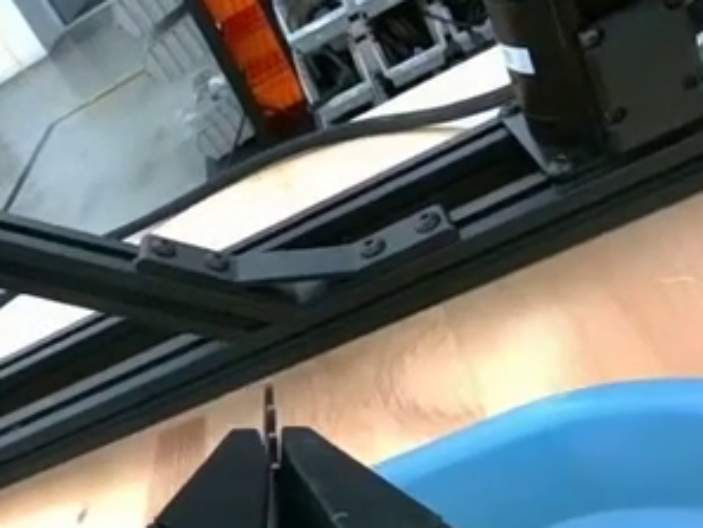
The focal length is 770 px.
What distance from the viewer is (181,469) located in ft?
0.867

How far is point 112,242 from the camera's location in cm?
26.5

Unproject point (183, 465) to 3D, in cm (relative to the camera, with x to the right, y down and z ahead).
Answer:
(-6.1, 7.2, 26.6)

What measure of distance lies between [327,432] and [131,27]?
2182mm

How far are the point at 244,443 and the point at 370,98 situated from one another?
1841 mm

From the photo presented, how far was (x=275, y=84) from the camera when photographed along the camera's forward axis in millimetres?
2232

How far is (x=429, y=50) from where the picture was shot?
1830 mm

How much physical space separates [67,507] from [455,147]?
0.674 feet

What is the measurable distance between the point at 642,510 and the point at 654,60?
133 millimetres

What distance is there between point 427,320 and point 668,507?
0.108 meters

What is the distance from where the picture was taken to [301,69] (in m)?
1.909

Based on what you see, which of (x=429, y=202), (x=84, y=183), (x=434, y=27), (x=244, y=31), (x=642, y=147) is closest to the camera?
(x=642, y=147)

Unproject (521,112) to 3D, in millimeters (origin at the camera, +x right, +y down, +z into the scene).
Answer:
(56, -52, 288)

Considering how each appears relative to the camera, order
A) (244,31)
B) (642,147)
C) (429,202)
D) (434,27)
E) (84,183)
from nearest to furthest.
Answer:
(642,147) → (429,202) → (434,27) → (244,31) → (84,183)

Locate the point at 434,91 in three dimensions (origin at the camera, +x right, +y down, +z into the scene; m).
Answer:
(0.039, -0.088, 0.420)

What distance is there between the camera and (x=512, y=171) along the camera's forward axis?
298 millimetres

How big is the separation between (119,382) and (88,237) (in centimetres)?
6.6

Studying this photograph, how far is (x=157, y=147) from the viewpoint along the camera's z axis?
117.84 inches

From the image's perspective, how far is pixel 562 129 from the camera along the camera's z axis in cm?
27.4

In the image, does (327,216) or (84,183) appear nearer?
(327,216)

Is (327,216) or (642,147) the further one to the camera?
(327,216)

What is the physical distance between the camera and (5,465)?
293 mm
